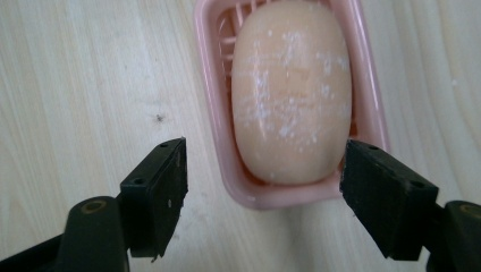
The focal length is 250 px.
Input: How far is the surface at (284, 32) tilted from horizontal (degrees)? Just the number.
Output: 11
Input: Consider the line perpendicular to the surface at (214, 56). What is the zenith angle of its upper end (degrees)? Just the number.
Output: 29
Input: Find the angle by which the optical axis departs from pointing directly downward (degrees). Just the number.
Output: 4
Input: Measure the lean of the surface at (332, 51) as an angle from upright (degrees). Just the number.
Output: 66
